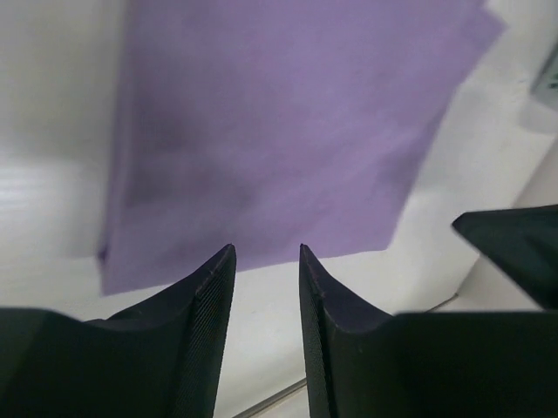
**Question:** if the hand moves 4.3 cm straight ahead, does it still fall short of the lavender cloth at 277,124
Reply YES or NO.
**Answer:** YES

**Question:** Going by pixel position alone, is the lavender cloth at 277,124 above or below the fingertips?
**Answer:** above

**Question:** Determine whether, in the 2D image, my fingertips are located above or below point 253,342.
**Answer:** above

